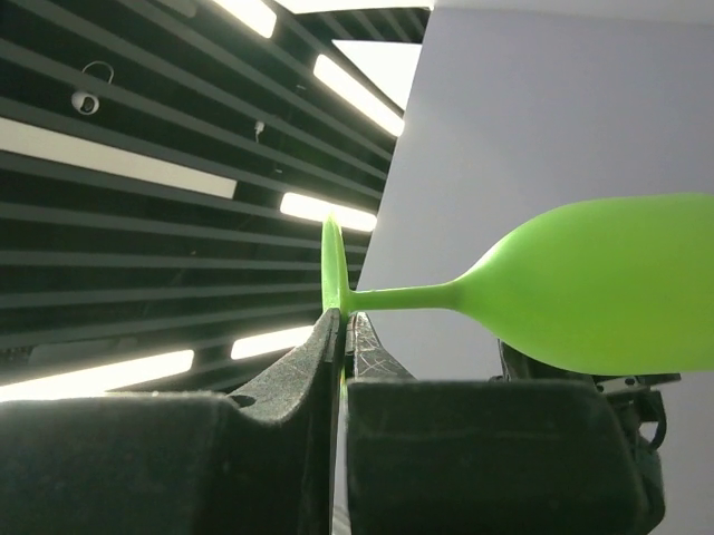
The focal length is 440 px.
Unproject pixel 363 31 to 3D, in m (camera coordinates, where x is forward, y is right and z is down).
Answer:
(2.495, -0.013, -1.332)

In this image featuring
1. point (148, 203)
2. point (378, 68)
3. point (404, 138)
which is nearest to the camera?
point (404, 138)

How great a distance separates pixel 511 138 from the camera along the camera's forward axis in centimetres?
72.6

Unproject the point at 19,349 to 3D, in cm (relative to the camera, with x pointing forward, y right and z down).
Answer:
(159.3, -127.1, 31.3)

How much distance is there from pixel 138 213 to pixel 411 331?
143.6 centimetres

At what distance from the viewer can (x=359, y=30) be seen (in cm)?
246.4

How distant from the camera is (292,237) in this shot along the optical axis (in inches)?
108.85

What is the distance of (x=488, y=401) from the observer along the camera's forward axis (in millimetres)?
34

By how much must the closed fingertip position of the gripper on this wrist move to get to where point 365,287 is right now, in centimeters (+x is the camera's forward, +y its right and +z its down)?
(72.7, 0.3, 2.8)

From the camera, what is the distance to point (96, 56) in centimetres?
143.2

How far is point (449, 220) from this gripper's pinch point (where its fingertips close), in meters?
0.66

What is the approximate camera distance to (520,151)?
721mm

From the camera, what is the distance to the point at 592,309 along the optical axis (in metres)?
0.14

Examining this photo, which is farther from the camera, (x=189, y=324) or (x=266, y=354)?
(x=266, y=354)

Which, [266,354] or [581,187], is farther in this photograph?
[266,354]

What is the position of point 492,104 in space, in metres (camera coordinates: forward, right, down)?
(0.739, 0.215, -0.271)

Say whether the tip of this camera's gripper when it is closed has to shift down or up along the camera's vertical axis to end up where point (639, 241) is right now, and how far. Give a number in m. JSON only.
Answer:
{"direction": "up", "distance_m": 0.024}

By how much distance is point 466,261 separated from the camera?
2.536 ft

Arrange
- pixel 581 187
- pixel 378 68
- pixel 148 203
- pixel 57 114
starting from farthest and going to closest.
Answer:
pixel 148 203
pixel 57 114
pixel 378 68
pixel 581 187

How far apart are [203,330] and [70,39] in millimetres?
1463

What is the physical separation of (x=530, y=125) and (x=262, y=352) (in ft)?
8.31

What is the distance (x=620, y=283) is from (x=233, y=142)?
2100mm

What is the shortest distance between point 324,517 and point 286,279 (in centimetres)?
285.8

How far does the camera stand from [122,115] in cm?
155.8

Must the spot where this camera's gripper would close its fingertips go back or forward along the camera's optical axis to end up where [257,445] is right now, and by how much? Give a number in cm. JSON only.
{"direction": "back", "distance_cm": 10.4}

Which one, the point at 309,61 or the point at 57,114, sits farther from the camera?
the point at 309,61

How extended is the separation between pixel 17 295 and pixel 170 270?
624 mm
